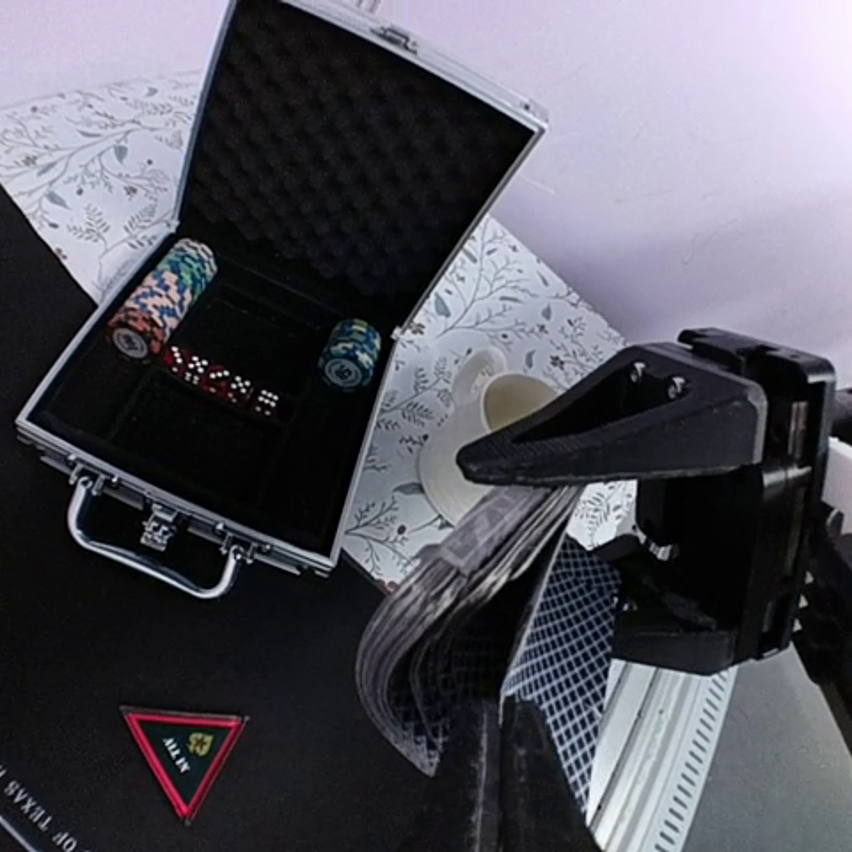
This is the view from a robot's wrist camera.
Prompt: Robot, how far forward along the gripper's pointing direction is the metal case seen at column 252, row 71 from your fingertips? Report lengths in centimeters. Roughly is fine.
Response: 31 cm

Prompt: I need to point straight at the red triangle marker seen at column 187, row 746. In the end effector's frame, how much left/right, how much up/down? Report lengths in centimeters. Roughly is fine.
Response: Left: 16 cm / down: 17 cm

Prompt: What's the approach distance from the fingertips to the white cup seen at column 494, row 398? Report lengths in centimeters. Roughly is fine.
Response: 33 cm

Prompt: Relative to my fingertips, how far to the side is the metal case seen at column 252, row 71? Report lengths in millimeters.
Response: Left: 155 mm

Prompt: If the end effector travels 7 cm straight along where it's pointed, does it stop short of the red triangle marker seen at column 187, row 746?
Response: Yes

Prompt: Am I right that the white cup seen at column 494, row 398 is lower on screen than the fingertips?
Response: No

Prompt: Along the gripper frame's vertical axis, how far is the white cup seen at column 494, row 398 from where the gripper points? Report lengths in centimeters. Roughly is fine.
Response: Down: 9 cm

